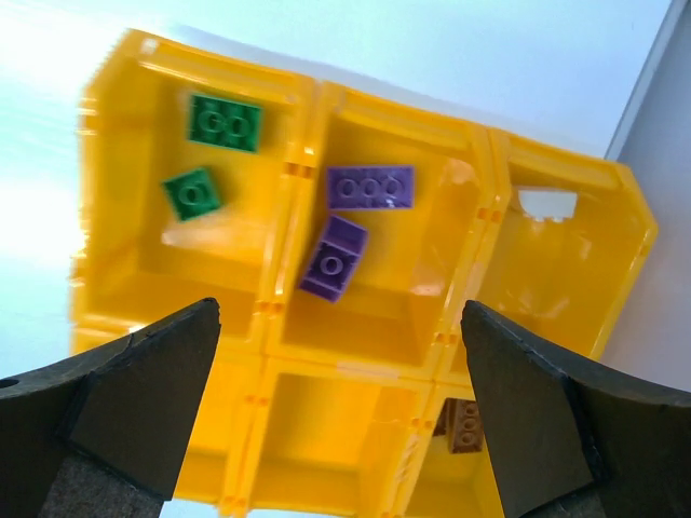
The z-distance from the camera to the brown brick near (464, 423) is 39 centimetres.
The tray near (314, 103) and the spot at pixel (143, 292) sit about 18 centimetres from each other.
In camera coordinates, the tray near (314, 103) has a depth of 26 centimetres.
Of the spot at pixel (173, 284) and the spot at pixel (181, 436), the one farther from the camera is the spot at pixel (173, 284).
